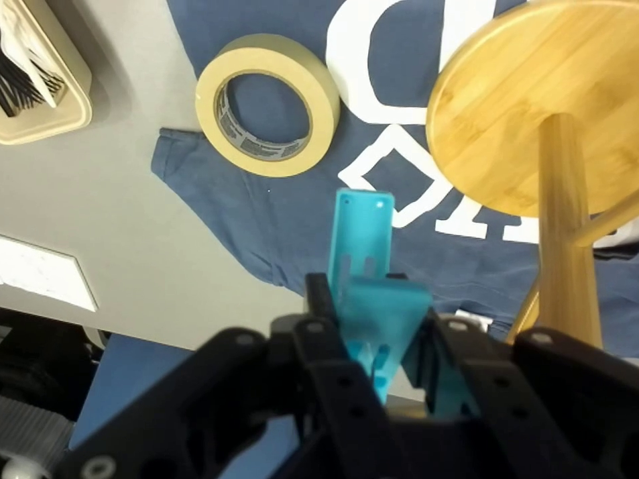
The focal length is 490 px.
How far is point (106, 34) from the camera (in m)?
0.41
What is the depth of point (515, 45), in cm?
29.2
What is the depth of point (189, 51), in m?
0.40
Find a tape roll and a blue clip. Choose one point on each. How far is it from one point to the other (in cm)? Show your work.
Tape roll: pixel (265, 54), depth ≈ 34.6 cm
Blue clip: pixel (382, 304), depth ≈ 14.1 cm
Gap in the image plane ≈ 15.3 cm
Depth gap = 34.6 − 14.1 = 20.5 cm
Straight-line distance = √(gap in the image plane² + depth gap²) = √(15.3² + 20.5²) = 25.6 cm
